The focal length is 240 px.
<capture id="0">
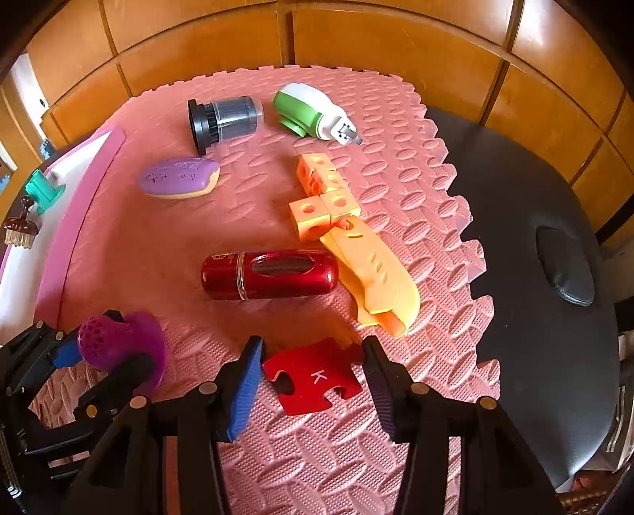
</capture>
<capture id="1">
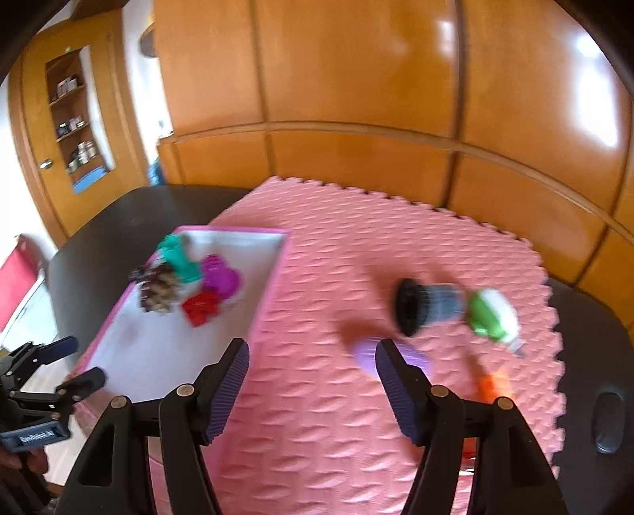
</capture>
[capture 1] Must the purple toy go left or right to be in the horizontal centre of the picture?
right

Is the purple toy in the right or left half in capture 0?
left

